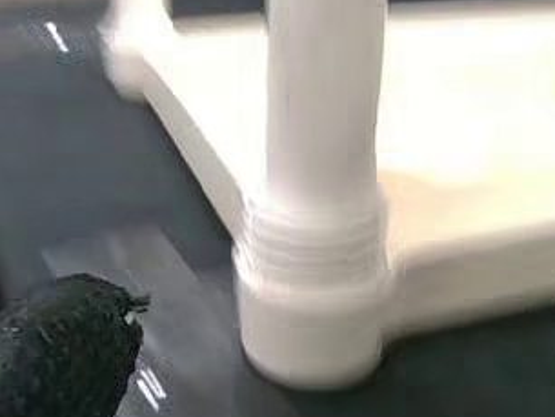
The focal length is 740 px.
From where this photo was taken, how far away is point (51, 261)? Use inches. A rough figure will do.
The depth is 13in.
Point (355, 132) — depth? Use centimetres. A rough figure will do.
Estimated at 23cm.
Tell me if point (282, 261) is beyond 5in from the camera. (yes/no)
yes
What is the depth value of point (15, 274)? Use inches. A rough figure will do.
Maybe 13in.
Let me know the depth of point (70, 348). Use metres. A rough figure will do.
About 0.08m.
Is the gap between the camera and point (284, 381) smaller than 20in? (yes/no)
yes
